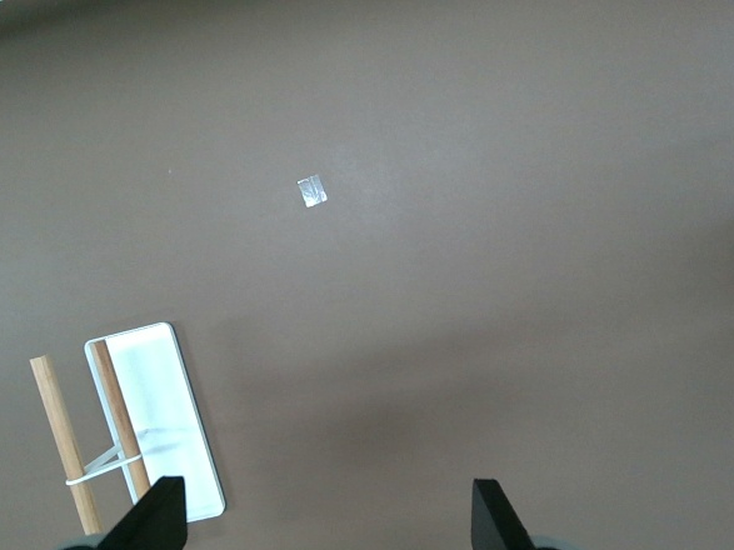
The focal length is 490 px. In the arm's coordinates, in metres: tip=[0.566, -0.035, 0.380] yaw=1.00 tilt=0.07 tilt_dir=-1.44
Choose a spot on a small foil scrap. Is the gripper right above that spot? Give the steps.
Small foil scrap: at (311, 188)
Where the gripper would land: (371, 314)
Offset right in the picture ≈ -0.063 m
Offset up in the picture ≈ 0.141 m
Picture right, in the arm's axes = (cos(yaw), sin(yaw)) = (cos(1.00), sin(1.00)) = (0.540, 0.841)
Picture up, in the arm's axes = (-sin(yaw), cos(yaw)) = (-0.841, 0.540)
Move = offset right × picture right + offset up × picture up = -0.063 × (0.540, 0.841) + 0.141 × (-0.841, 0.540) = (-0.153, 0.023) m
New position = tip + move = (0.566, -0.035) + (-0.153, 0.023) = (0.413, -0.012) m
Distance to move = √((-0.153)² + 0.023²) = 0.155 m
Lined up (within 0.02 m)? 0.155 ≥ 0.02, so no
